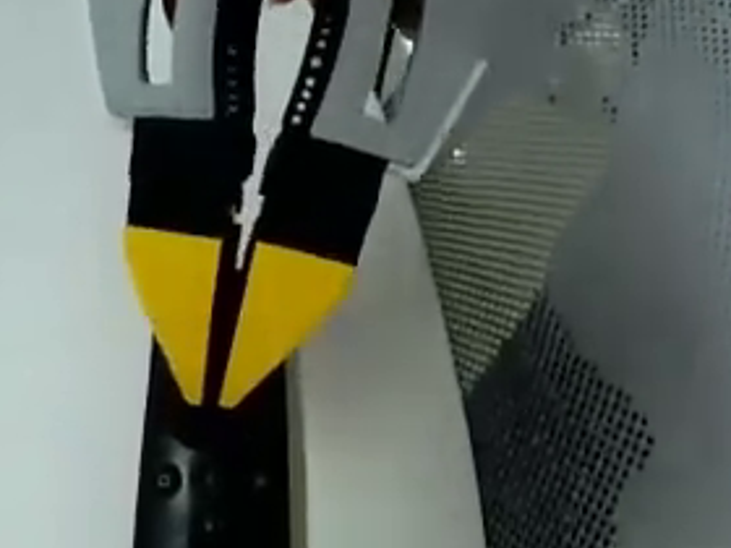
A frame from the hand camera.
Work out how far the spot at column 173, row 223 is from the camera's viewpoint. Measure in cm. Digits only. 10.9
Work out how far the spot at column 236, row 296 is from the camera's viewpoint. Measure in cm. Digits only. 12.3
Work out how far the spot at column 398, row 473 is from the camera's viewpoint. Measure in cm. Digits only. 15.1
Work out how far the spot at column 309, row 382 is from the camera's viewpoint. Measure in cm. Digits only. 16.2
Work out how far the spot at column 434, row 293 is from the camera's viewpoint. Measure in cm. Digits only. 19.5
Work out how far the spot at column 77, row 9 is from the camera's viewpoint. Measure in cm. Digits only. 31.1
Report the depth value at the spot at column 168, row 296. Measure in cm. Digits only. 11.4
